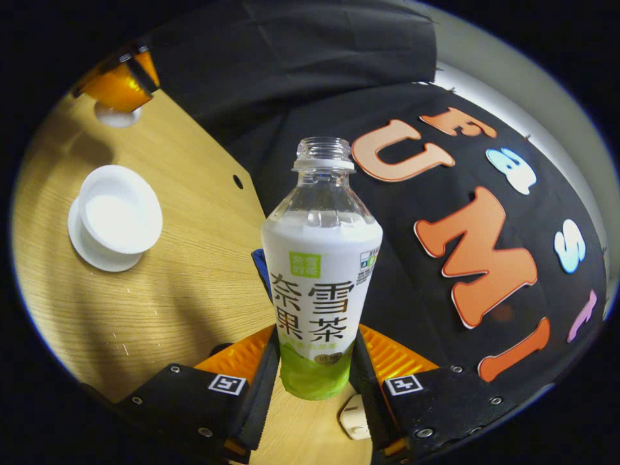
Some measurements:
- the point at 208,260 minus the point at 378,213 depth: -0.24m
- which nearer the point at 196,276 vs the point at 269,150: The point at 196,276
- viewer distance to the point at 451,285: 0.42m
